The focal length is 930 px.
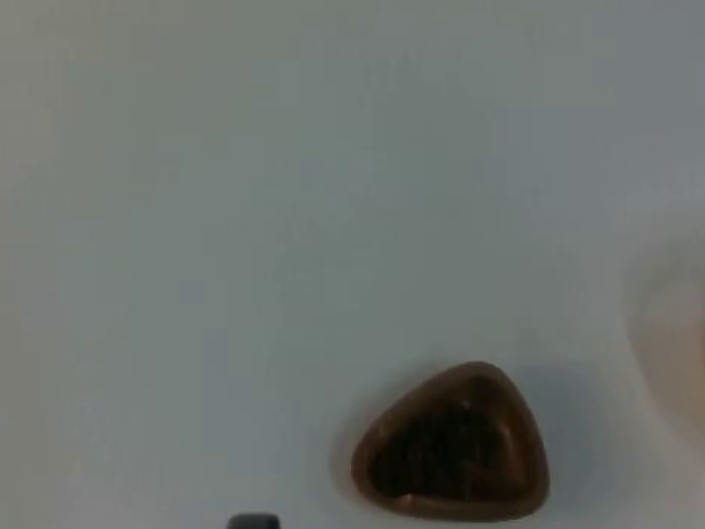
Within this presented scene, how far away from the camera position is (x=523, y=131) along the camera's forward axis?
1.821ft

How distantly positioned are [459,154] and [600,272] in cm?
10.2

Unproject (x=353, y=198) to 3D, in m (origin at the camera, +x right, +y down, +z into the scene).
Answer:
(0.000, -0.035, 0.491)

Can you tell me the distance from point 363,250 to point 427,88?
0.12 metres

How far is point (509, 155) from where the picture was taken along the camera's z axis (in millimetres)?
543

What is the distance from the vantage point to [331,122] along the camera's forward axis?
0.51m

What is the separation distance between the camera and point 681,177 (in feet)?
1.91

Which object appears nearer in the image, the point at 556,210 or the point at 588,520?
the point at 588,520

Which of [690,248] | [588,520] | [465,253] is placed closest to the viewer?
[588,520]

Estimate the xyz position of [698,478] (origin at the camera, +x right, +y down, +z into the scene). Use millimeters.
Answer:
(177, 110, 485)

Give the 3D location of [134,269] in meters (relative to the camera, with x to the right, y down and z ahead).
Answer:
(-0.101, 0.002, 0.429)

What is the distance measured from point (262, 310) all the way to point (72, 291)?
88 millimetres

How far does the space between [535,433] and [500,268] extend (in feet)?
0.35

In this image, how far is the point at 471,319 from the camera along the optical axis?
1.581 feet

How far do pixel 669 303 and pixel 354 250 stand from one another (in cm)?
18.6

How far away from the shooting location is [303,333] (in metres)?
0.44

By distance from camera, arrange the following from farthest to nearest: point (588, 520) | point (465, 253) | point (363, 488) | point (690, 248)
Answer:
point (690, 248)
point (465, 253)
point (588, 520)
point (363, 488)

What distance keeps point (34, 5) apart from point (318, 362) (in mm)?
233

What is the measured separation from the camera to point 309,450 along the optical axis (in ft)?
1.37

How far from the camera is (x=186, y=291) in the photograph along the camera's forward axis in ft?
1.42

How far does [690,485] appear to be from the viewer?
48.2 cm

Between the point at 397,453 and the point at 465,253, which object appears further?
the point at 465,253
